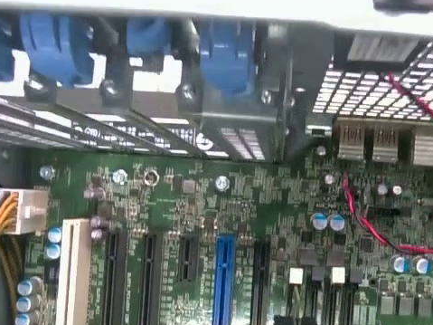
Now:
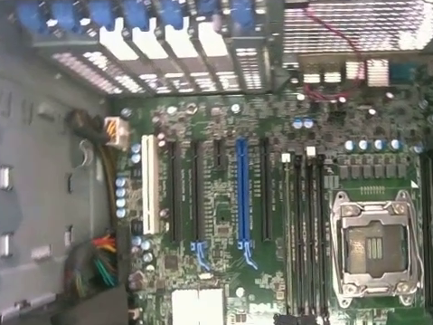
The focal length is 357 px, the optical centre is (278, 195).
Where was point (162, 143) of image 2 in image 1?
[97, 233]
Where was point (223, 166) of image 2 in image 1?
[194, 277]
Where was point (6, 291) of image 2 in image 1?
out of view
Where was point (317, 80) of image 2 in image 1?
[360, 155]
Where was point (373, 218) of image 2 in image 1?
out of view
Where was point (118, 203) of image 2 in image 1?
[19, 321]
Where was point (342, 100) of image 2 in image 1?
[396, 190]
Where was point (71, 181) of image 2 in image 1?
out of view
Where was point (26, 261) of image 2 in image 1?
out of view
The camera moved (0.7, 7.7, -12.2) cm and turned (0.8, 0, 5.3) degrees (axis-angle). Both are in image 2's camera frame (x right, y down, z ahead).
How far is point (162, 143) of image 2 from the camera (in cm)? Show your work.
Same point in image 1: (97, 233)
Lens distortion: small
Without the rotation = (97, 233) rotated by (-0.8, 0, -5.3) degrees = (101, 255)
Parallax in y = 255 - 143 = 112 px
Pixels from centre = 255 - 195 = 60 px
Depth = (focal length * move down - pixels from centre * move ahead) / parallax = (357 * 7.7 - 60 * (-12.2)) / 112 = (2748.9 - (-732)) / 112 = 3480.9 / 112 = 31.1 cm
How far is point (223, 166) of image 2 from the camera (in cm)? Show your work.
Same point in image 1: (194, 277)
Lens distortion: small
Without the rotation = (194, 277) rotated by (-0.8, 0, -5.3) degrees = (202, 290)
Parallax in y = 290 - 166 = 124 px
Pixels from centre = 290 - 195 = 95 px
Depth = (focal length * move down - pixels from centre * move ahead) / parallax = (357 * 7.7 - 95 * (-12.2)) / 124 = (2748.9 - (-1159)) / 124 = 3907.9 / 124 = 31.5 cm
